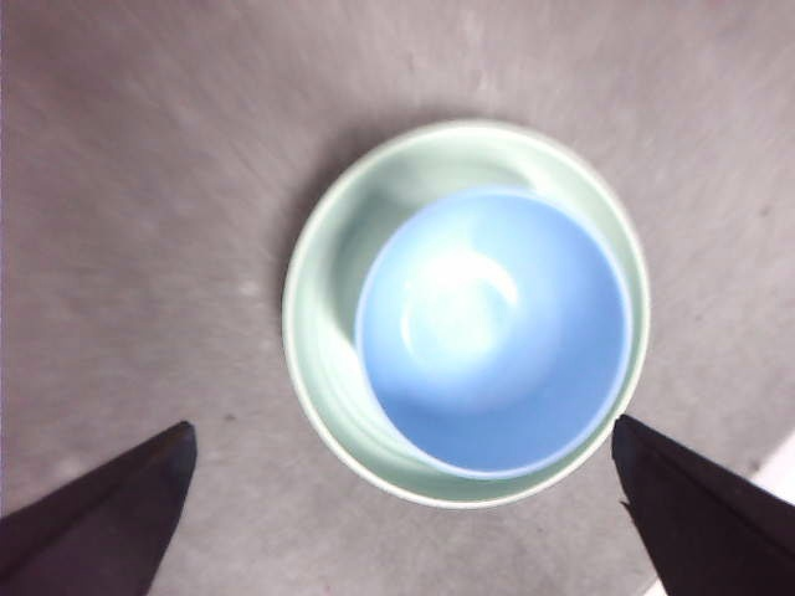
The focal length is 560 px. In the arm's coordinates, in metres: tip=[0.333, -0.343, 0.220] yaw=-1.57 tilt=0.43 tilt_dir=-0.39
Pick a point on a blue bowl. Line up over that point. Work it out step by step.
Blue bowl: pixel (495, 323)
Going straight down, the gripper lands at: (351, 367)
Gap right in the picture ≈ 0.082 m
Gap up in the picture ≈ 0.022 m
Picture right, in the arm's axes = (cos(yaw), sin(yaw)) = (cos(-1.57), sin(-1.57)) = (0.001, -1.000)
Picture up, in the arm's axes = (-sin(yaw), cos(yaw)) = (1.000, 0.001)
Move = gap right × picture right + gap up × picture up = 0.082 × (0.001, -1.000) + 0.022 × (1.000, 0.001) = (0.022, -0.082) m
Goal = tip + move = (0.333, -0.343) + (0.022, -0.082) = (0.355, -0.425) m
Distance to move = √(0.022² + (-0.082)²) = 0.085 m
Lined up before moving (within 0.02 m)? 0.085 ≥ 0.02, so no
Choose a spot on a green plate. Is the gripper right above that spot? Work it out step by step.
Green plate: pixel (437, 160)
Going straight down, the gripper lands at: (351, 367)
Gap right in the picture ≈ 0.046 m
Gap up in the picture ≈ 0.110 m
Picture right, in the arm's axes = (cos(yaw), sin(yaw)) = (cos(-1.57), sin(-1.57)) = (0.001, -1.000)
Picture up, in the arm's axes = (-sin(yaw), cos(yaw)) = (1.000, 0.001)
Move = gap right × picture right + gap up × picture up = 0.046 × (0.001, -1.000) + 0.110 × (1.000, 0.001) = (0.110, -0.046) m
Goal = tip + move = (0.333, -0.343) + (0.110, -0.046) = (0.443, -0.389) m
Distance to move = √(0.110² + (-0.046)²) = 0.119 m
Lined up (within 0.02 m)? 0.119 ≥ 0.02, so no
